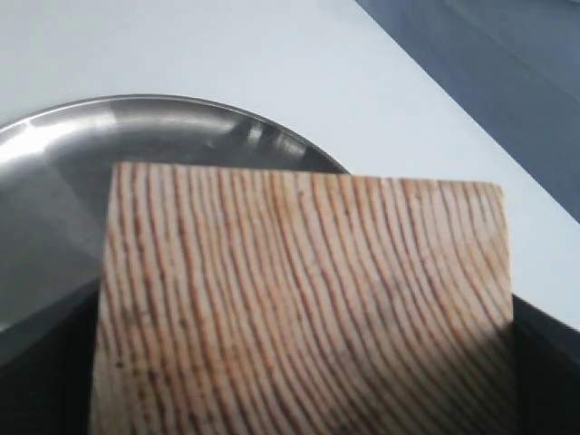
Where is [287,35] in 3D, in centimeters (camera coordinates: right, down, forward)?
(-0.1, -13.2, 36.4)

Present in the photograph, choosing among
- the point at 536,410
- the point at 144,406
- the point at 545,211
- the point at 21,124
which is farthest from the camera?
the point at 545,211

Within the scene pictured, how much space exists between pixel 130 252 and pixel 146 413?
0.029 meters

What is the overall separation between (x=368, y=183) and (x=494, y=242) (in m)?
0.026

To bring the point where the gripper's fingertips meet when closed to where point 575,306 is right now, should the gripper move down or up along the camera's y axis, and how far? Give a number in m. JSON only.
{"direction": "down", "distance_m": 0.040}

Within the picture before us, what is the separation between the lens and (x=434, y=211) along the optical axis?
8.5cm

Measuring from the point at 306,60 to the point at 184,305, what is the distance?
1.016 ft

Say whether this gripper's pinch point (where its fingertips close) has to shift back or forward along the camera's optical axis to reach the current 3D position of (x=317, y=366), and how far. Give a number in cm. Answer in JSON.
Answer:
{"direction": "back", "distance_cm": 4.7}

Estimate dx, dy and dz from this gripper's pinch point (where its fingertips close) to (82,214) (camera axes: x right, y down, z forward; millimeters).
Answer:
(-104, -26, 104)

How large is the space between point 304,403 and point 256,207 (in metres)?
0.033

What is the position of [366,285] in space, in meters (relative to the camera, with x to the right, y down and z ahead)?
(0.014, 0.015, 0.079)

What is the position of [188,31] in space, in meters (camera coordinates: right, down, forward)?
(-0.074, -0.124, 0.331)

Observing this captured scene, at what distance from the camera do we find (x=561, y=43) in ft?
2.211

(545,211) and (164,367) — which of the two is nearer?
(164,367)

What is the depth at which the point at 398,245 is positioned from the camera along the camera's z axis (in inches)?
3.22

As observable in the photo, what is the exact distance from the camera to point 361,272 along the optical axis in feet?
0.261

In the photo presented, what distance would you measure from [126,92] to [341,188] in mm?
237

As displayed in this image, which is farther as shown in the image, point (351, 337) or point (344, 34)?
point (344, 34)

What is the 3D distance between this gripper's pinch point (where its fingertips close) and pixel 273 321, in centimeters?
4.7

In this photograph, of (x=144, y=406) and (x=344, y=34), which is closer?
(x=144, y=406)

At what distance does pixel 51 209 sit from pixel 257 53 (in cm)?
19.2

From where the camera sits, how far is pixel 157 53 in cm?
31.0

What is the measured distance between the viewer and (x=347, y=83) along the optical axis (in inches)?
13.95

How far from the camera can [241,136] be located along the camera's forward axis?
277 millimetres

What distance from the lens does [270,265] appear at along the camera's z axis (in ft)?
0.254

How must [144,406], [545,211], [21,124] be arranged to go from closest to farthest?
[144,406]
[21,124]
[545,211]

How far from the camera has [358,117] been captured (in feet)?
1.107
